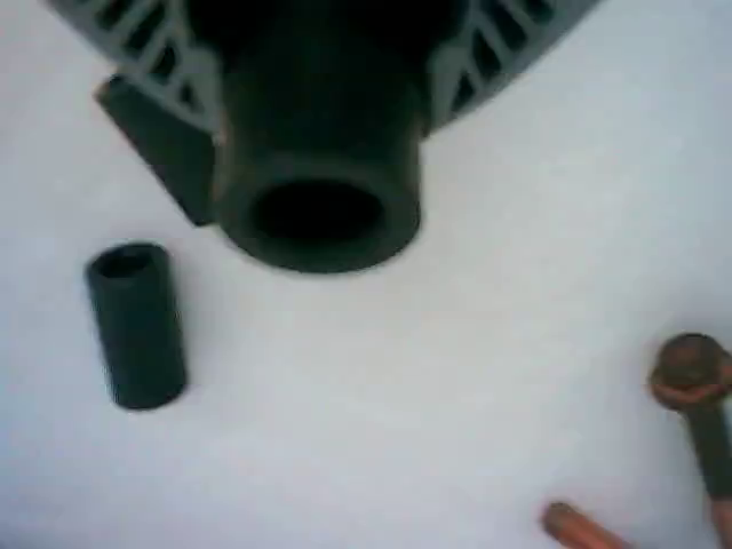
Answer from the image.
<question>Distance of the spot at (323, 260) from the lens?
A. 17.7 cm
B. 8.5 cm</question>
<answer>B. 8.5 cm</answer>
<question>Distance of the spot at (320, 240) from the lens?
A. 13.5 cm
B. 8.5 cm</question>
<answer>B. 8.5 cm</answer>
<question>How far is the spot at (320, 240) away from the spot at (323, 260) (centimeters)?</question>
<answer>0.3 cm</answer>
